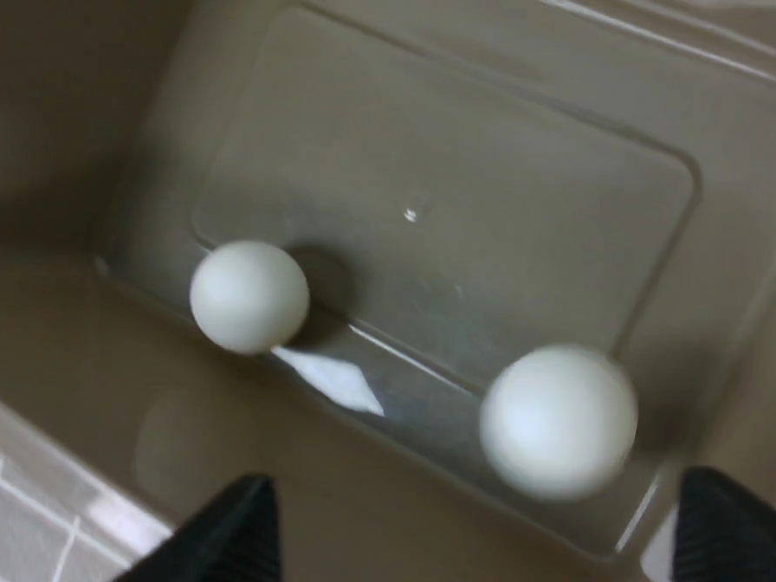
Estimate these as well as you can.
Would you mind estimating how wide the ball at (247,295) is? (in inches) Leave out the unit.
1.5
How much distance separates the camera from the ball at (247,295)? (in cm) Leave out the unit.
26.0
